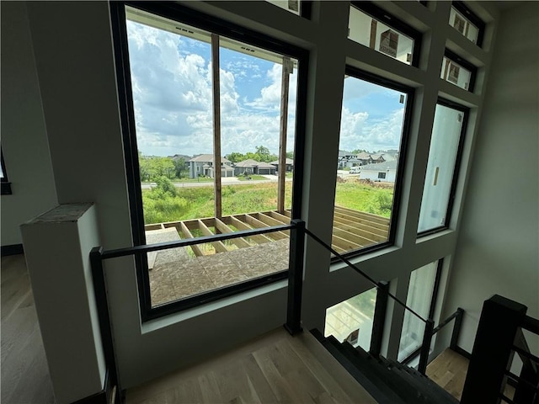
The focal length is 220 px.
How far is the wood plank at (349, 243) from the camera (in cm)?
258.8
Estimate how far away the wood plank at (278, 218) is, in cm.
249.4
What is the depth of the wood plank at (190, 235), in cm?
172.3
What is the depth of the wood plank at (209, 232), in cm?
214.6
